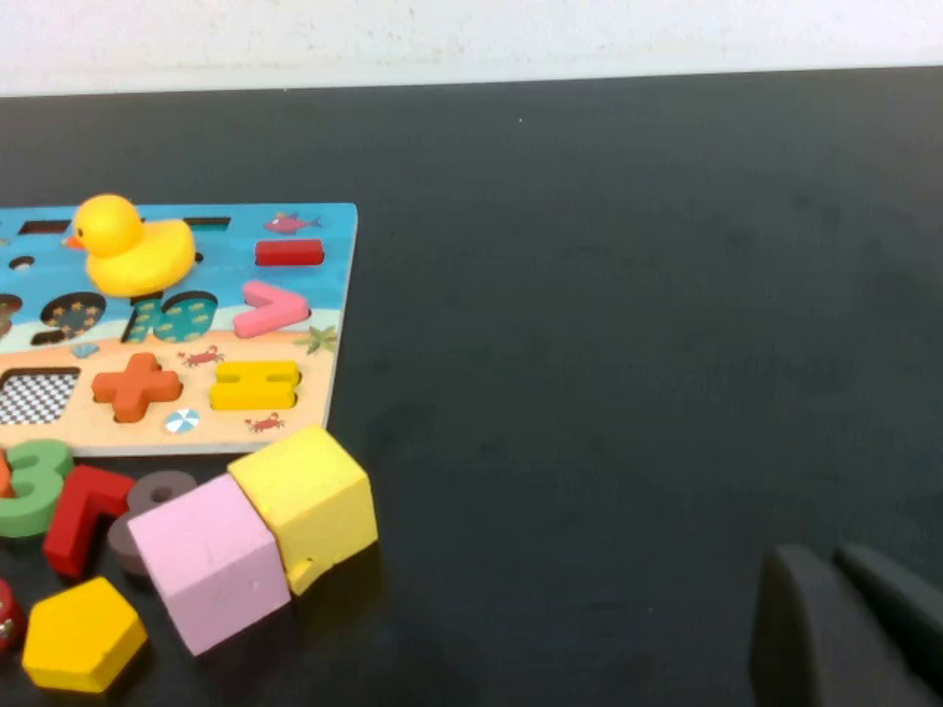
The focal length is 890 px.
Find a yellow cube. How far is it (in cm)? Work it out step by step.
Pixel: (307, 500)
Edges: (281, 440), (343, 559)
Size in the image = √((343 − 281)² + (559 − 440)²) = 134 px
True size ≈ 4.5 cm
Depth = focal length × true size ÷ size in the image = 890 × 4.5 ÷ 134 = 29.9 cm
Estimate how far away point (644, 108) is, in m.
0.539
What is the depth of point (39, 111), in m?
0.551
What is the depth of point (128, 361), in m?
0.373
